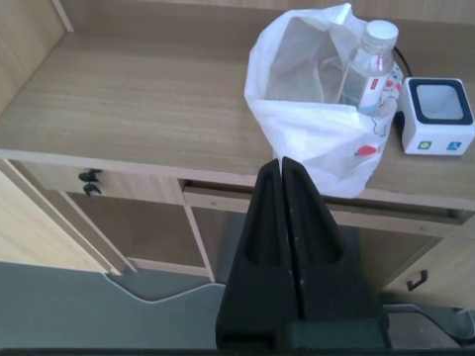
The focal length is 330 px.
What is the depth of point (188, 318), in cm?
100.6
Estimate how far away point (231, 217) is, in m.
1.161
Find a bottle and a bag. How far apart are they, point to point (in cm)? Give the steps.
Bottle: at (370, 64), depth ≈ 39.4 cm
Bag: at (331, 137), depth ≈ 42.5 cm
Gap across the image ≈ 9.4 cm
Depth gap = 42.5 - 39.4 = 3.1 cm
Total distance = √(gap across the image² + depth gap²) = √(9.4² + 3.1²) = 9.9 cm
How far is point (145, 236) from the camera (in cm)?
103.9
